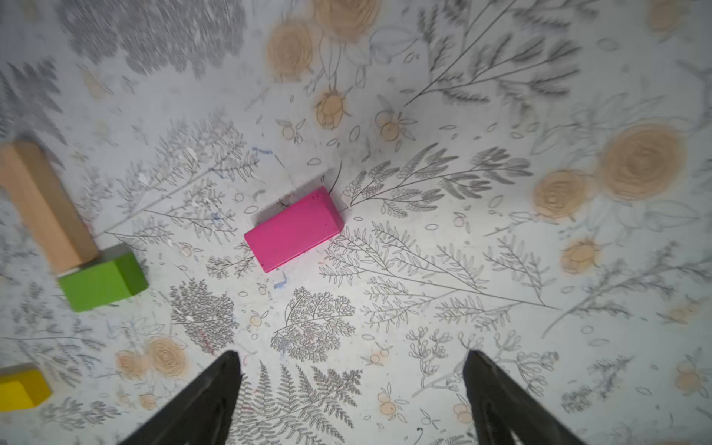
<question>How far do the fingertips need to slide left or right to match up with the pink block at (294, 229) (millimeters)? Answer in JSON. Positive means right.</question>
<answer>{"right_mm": -38}</answer>
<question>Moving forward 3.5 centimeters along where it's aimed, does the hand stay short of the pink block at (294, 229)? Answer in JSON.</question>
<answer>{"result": true}</answer>
